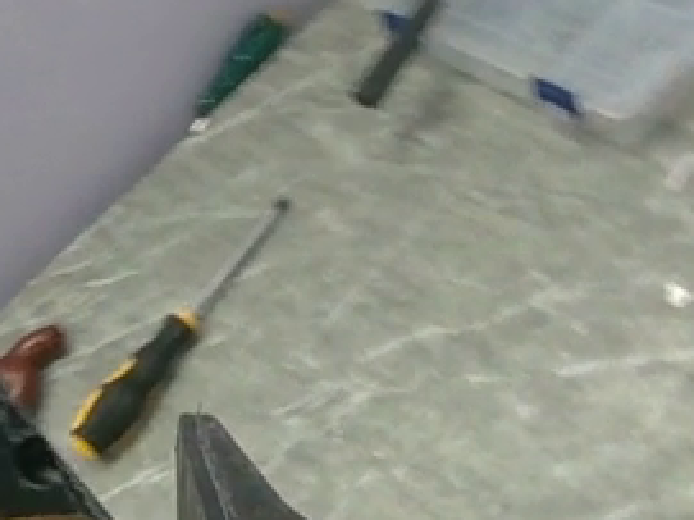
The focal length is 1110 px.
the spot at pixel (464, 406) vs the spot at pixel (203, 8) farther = spot at pixel (203, 8)
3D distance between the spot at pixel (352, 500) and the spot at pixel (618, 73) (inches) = 11
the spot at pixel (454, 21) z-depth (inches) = 27
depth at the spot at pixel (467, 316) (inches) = 24
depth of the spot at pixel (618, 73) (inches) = 25
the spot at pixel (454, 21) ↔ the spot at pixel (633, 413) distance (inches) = 10
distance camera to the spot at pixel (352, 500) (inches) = 23
